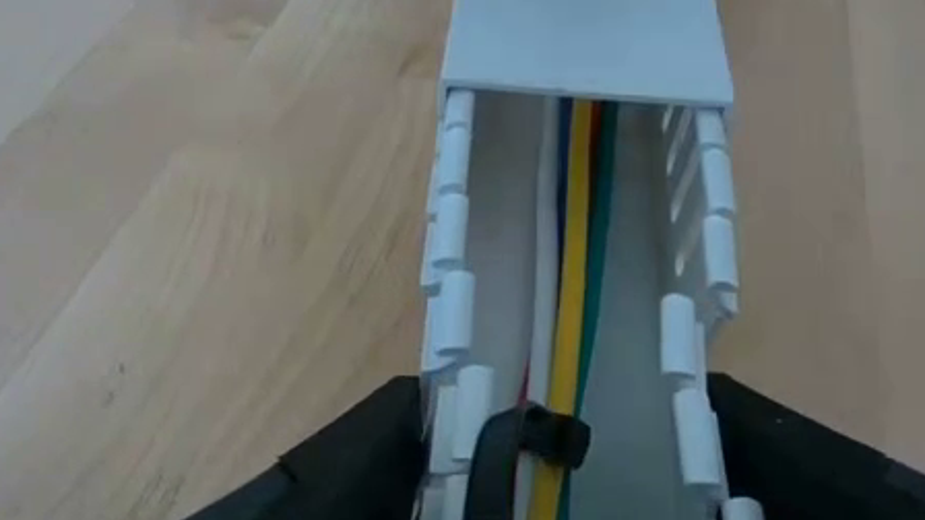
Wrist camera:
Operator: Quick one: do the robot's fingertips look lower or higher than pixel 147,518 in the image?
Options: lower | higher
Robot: higher
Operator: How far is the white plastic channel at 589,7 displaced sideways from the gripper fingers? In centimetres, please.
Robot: 0.4 cm to the right
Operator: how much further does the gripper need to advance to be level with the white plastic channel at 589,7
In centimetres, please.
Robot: 2.6 cm
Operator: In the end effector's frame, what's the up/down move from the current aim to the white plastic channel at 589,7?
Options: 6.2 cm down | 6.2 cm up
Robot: 6.2 cm up
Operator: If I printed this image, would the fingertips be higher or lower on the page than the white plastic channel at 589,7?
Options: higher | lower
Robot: lower
